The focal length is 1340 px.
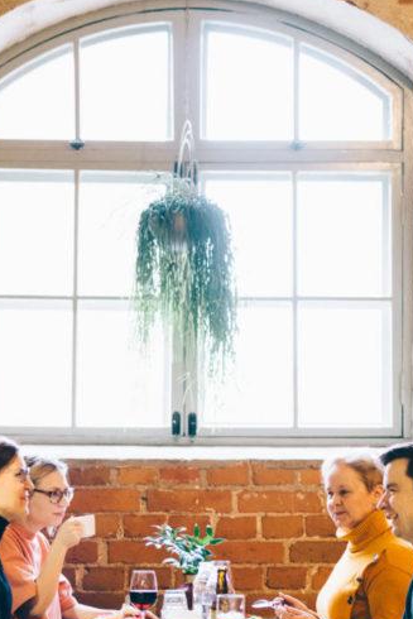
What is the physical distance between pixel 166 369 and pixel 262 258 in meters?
0.57

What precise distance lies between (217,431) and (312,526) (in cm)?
59

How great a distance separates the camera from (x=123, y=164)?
5306mm

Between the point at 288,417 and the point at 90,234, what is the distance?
3.46 ft

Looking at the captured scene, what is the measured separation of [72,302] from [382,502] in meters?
1.69

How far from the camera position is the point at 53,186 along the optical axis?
17.5ft

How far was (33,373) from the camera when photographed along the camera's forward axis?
5.20m

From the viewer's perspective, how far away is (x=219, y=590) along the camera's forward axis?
4.44 m

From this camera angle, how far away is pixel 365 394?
207 inches

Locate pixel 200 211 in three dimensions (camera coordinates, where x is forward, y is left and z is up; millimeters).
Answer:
(4894, 23, 353)

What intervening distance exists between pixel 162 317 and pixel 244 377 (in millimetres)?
412

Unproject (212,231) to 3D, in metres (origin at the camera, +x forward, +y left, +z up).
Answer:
(4.91, -0.02, 0.28)

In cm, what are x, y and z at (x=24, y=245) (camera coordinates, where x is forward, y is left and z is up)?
(528, 72, 25)

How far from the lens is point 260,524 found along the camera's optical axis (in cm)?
480

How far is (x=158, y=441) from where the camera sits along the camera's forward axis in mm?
5160

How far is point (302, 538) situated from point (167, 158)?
5.24 ft

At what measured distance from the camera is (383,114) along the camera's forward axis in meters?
5.43

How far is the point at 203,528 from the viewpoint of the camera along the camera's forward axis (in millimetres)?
4772
